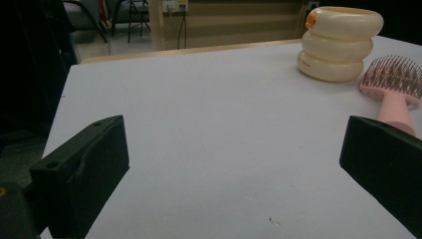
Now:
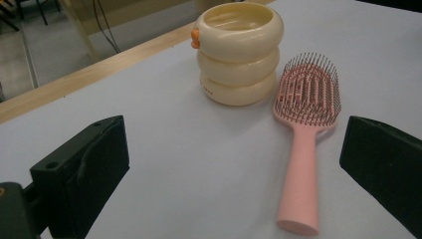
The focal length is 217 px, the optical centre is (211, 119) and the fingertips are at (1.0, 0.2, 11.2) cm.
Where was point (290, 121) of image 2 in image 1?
[380, 89]
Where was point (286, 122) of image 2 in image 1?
[375, 91]
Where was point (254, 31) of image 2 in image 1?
[360, 16]
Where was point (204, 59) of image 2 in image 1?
[310, 36]
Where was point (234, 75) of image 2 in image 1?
[334, 50]
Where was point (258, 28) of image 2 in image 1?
[363, 15]
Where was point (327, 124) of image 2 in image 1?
[415, 96]
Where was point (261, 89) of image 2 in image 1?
[351, 70]
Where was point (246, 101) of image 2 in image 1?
[338, 76]
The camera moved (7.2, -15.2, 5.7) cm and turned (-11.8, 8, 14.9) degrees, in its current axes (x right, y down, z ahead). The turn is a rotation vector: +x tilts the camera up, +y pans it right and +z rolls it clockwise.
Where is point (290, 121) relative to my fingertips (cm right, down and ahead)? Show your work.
Same point in image 1: (380, 89)
Lens distortion: small
Without the rotation = (380, 89) rotated by (11.8, -8, -14.9) degrees = (327, 8)
Disparity in y = 8 - 121 = -113 px
Pixels from centre = 8 - 119 = -111 px
Depth = (focal length × move down - pixels from centre × move ahead) / disparity = (217 × (-15.2) - (-111) × 5.7) / (-113) = (-3298.4 - (-632.7)) / (-113) = -2665.7 / (-113) = 23.6 cm
Right of the camera = (x - centre x) × depth / focal length = (290 - 211) × 23.6 / 217 = 8.6 cm
Down from the camera = (y - centre y) × depth / focal length = (121 - 119) × 23.6 / 217 = 0.2 cm
From the fingertips = (right, down, depth) - fingertips = (8.6, 0.2, 23.6) - (1.0, 0.2, 11.2) = (7.6, 0.0, 12.4) cm
Between the fingers? no
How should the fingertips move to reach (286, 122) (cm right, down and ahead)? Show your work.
Same point in image 1: (375, 91)
Lens distortion: small
Without the rotation = (375, 91) rotated by (11.8, -8, -14.9) degrees = (323, 11)
Disparity in y = 11 - 122 = -111 px
Pixels from centre = 11 - 119 = -108 px
Depth = (focal length × move down - pixels from centre × move ahead) / disparity = (217 × (-15.2) - (-108) × 5.7) / (-111) = (-3298.4 - (-615.6)) / (-111) = -2682.8 / (-111) = 24.2 cm
Right of the camera = (x - centre x) × depth / focal length = (286 - 211) × 24.2 / 217 = 8.4 cm
Down from the camera = (y - centre y) × depth / focal length = (122 - 119) × 24.2 / 217 = 0.3 cm
From the fingertips = (right, down, depth) - fingertips = (8.4, 0.3, 24.2) - (1.0, 0.2, 11.2) = (7.4, 0.1, 13.0) cm
Between the fingers? no
